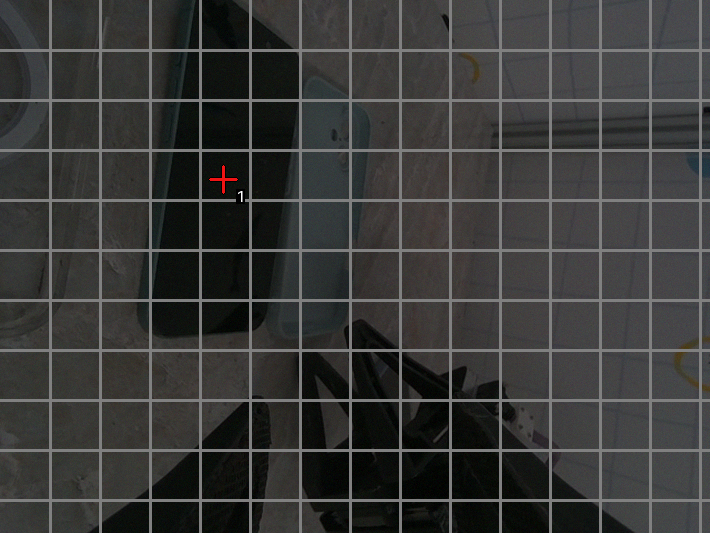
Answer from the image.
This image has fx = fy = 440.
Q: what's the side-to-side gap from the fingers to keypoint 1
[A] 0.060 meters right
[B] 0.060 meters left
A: B
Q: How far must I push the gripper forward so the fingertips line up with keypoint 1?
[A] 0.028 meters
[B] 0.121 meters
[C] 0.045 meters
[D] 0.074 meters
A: B
